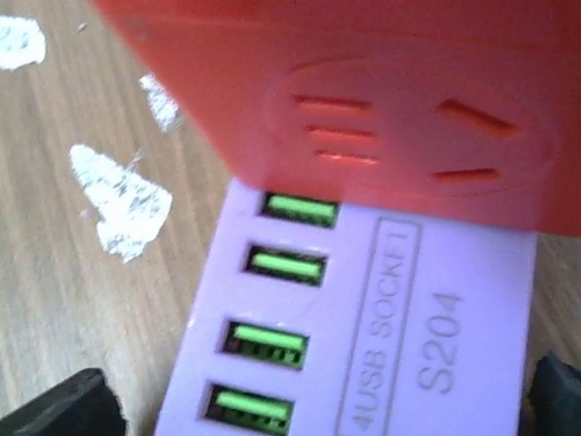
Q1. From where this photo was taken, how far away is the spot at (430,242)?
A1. 0.08 metres.

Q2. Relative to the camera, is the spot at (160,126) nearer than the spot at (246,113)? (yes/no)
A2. No

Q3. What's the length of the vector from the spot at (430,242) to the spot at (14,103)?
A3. I'd say 0.12 metres.

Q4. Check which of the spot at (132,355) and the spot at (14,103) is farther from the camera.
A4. Probably the spot at (14,103).

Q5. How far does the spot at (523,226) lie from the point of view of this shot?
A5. Looks like 0.07 metres.

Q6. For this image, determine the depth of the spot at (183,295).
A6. I'd estimate 0.11 metres.

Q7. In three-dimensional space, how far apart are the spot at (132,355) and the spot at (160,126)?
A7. That's roughly 0.05 metres.

